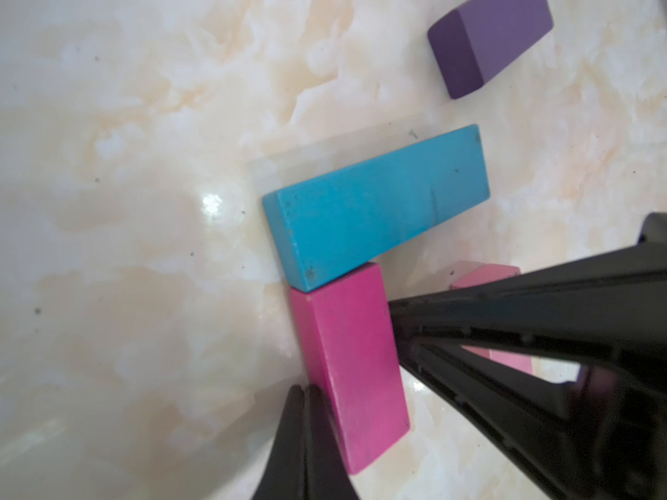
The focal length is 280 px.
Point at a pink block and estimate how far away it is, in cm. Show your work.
Pixel: (341, 315)
Edges: (334, 280), (376, 457)
Span in pixels = √((376 − 334)² + (457 − 280)²) = 182 px
Real span ≈ 5.6 cm
Depth = focal length × real span / span in pixels = 280 × 5.6 / 182 = 8.6 cm
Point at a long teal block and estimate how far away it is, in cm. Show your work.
Pixel: (338, 217)
Edges: (367, 160), (396, 245)
Span in pixels = √((396 − 367)² + (245 − 160)²) = 90 px
Real span ≈ 2.8 cm
Depth = focal length × real span / span in pixels = 280 × 2.8 / 90 = 8.7 cm
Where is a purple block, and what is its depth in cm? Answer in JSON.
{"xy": [480, 37], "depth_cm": 10.9}
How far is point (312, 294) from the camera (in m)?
0.080
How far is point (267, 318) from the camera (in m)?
0.092
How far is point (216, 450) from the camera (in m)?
0.087
